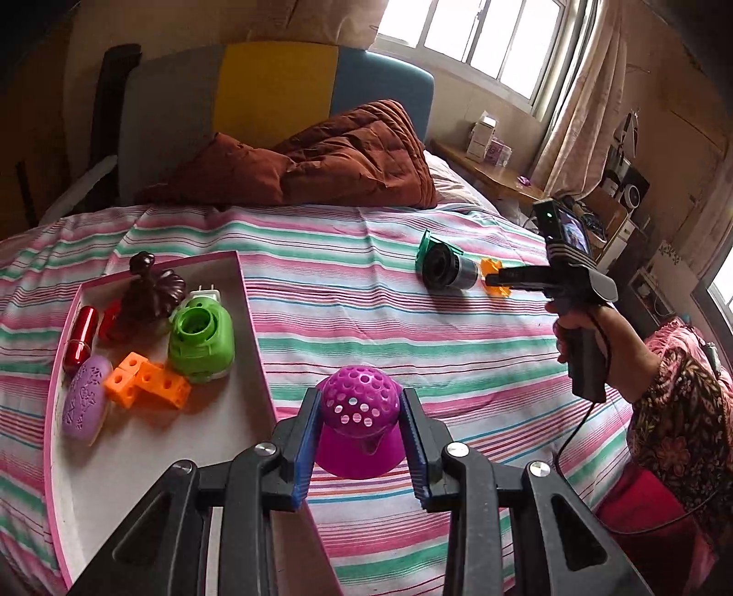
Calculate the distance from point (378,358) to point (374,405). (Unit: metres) I get 0.144 m.
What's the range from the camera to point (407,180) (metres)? 0.464 m.
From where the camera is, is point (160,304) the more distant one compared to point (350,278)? No
